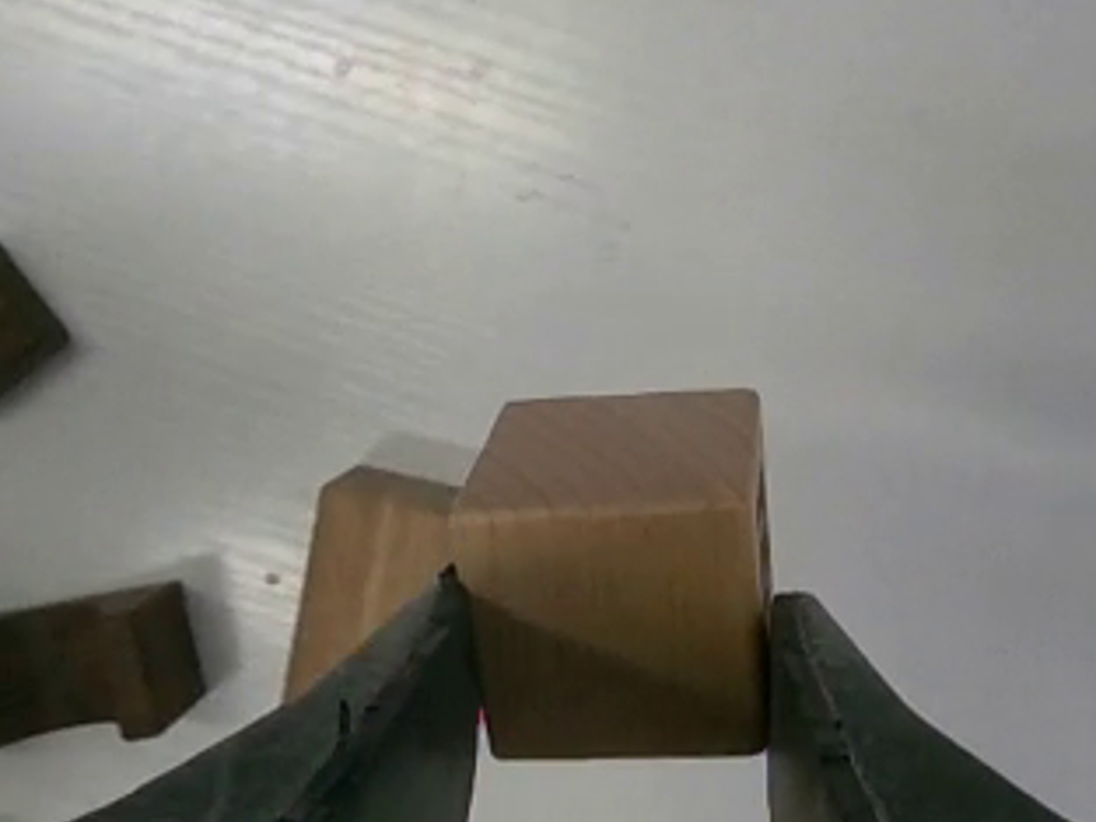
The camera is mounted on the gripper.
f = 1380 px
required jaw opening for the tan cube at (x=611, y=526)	30 mm.
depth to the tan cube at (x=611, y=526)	133 mm.
